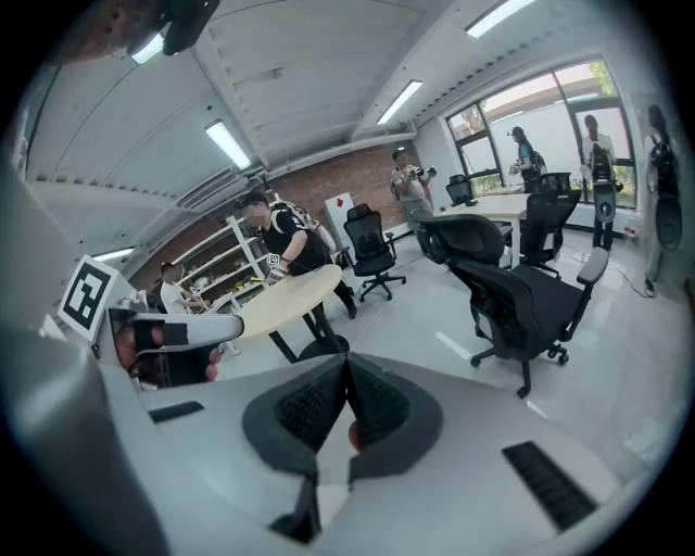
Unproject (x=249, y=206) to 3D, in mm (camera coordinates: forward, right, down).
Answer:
(1201, -820, -580)

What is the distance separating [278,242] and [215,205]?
3116 mm

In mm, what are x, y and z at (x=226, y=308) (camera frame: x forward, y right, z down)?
(3255, -2780, 765)

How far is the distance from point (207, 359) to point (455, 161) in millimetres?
4865

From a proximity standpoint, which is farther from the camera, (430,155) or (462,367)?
(430,155)

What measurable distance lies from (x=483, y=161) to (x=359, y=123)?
279.5cm

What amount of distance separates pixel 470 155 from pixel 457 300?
371.3 centimetres

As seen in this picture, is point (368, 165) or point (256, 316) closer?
point (256, 316)

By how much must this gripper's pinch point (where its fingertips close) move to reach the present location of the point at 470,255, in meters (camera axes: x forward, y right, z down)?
(0.281, 0.348, -0.108)

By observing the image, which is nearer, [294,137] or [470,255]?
[470,255]

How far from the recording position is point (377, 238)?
7.166ft

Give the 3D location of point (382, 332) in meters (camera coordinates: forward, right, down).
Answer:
(1.523, 0.348, 0.553)

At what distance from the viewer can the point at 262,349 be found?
79.00 inches

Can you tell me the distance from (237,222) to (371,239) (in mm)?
2552

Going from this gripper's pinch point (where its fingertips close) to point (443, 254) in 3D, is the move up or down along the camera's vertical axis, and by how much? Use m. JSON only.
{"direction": "up", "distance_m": 0.120}

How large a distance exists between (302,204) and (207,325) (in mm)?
3910

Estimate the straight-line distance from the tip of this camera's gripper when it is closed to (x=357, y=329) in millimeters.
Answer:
1689

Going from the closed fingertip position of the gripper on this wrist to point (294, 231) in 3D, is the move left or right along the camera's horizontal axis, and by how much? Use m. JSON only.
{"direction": "left", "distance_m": 0.392}

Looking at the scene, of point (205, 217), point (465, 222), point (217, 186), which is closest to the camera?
point (465, 222)

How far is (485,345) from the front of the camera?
0.923 meters

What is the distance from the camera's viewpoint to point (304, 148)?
3066 mm

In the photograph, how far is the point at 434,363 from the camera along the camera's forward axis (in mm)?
1017

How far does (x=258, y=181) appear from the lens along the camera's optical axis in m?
3.046

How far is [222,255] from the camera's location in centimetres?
280.1

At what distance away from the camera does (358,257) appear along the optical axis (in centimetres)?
231.9

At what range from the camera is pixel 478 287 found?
26.15 inches

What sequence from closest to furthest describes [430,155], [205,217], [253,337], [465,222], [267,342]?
[465,222] < [253,337] < [267,342] < [205,217] < [430,155]
